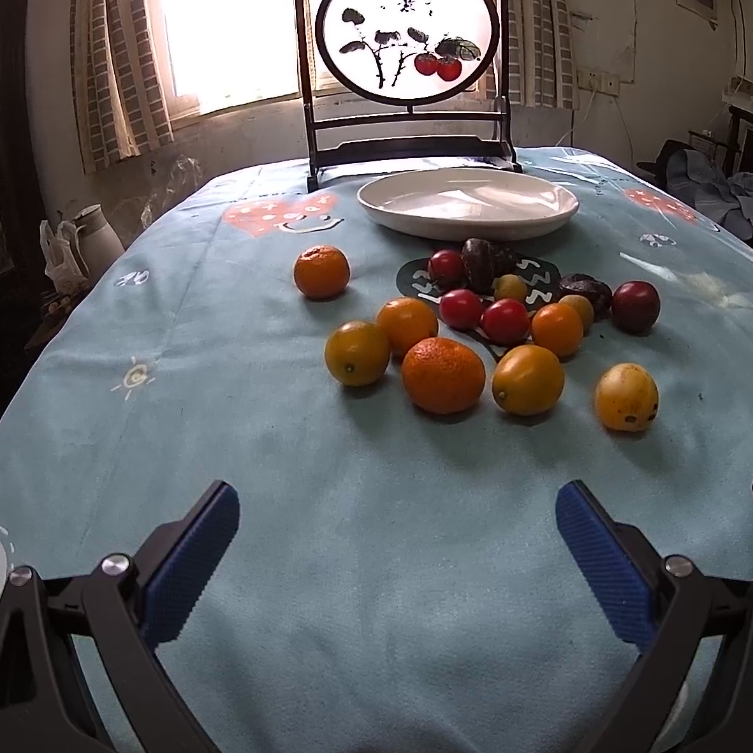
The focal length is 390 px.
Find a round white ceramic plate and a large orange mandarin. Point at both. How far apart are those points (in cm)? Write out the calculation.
Round white ceramic plate: pixel (468, 203), depth ≈ 45.2 cm
Large orange mandarin: pixel (442, 375), depth ≈ 19.4 cm
Offset across the image ≈ 22.1 cm
Depth offset = 45.2 - 19.4 = 25.8 cm
Total distance = √(offset across the image² + depth offset²) = √(22.1² + 25.8²) = 34.0 cm
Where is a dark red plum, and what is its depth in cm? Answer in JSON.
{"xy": [636, 307], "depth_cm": 24.5}
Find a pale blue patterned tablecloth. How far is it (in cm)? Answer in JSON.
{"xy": [269, 465], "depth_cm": 18.9}
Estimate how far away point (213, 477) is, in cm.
18.2
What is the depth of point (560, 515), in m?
0.107
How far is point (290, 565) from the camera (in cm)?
14.6
